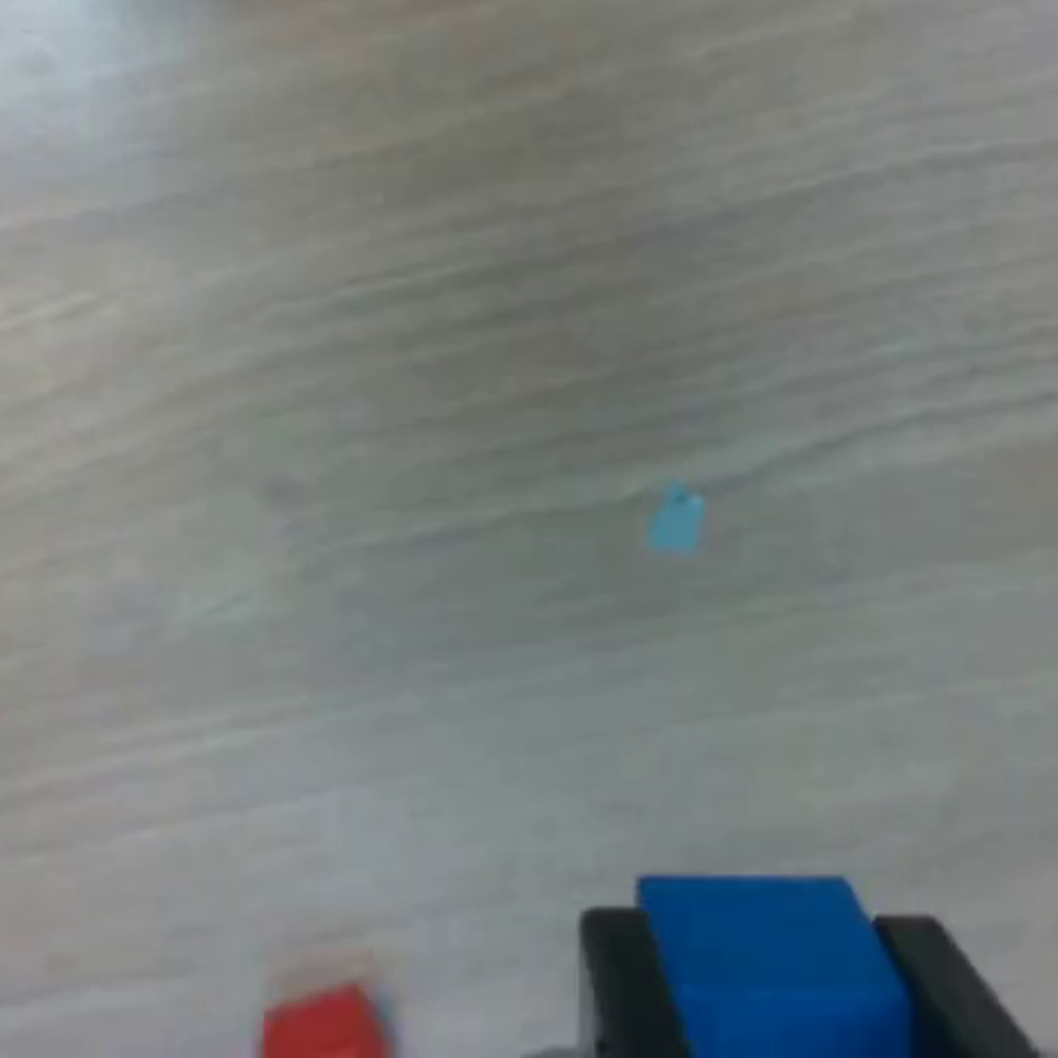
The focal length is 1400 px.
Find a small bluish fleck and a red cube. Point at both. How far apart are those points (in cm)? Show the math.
Small bluish fleck: at (673, 517), depth ~ 30.9 cm
Red cube: at (324, 1024), depth ~ 33.8 cm
Offset in the image plane ~ 14.6 cm
Depth offset = 33.8 - 30.9 = 2.9 cm
Straight-line distance = sqrt(offset in the image plane**2 + depth offset**2) = sqrt(14.6**2 + 2.9**2) = 14.9 cm
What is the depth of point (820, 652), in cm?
32.0
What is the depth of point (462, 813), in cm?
33.3
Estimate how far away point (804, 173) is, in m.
0.283
